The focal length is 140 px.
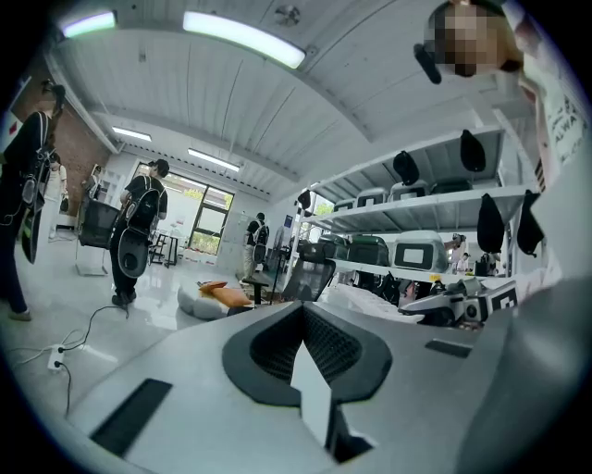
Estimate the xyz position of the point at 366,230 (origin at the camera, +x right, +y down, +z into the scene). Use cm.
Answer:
(80.2, -6.1, 155.1)

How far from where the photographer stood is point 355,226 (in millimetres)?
1485

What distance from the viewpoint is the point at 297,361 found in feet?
1.164

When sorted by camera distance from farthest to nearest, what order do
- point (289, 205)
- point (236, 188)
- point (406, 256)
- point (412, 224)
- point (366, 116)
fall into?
point (289, 205) → point (236, 188) → point (366, 116) → point (412, 224) → point (406, 256)

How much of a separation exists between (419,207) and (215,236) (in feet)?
15.592

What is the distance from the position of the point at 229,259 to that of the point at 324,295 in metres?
3.244

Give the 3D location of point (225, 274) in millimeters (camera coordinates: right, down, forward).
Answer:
(-1918, 1006, 3353)

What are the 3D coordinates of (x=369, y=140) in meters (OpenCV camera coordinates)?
(0.998, -1.351, 1.619)

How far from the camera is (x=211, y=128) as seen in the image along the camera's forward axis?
1.972 meters

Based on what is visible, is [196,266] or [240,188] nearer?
[196,266]

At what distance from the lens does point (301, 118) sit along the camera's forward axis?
1691 mm

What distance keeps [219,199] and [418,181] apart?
4.865 m

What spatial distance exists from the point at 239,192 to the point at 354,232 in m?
3.990

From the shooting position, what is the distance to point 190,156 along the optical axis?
296.9cm

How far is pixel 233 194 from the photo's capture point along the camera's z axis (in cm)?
430.7

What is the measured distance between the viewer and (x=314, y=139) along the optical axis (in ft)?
6.801

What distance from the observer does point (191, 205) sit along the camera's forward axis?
3610 millimetres

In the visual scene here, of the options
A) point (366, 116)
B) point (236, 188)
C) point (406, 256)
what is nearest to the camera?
point (406, 256)

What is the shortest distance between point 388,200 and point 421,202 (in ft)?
1.043

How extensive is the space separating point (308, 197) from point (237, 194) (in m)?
3.472

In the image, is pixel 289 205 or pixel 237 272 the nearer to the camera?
pixel 237 272

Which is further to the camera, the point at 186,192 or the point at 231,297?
the point at 186,192

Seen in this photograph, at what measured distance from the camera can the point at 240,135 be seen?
7.154 ft
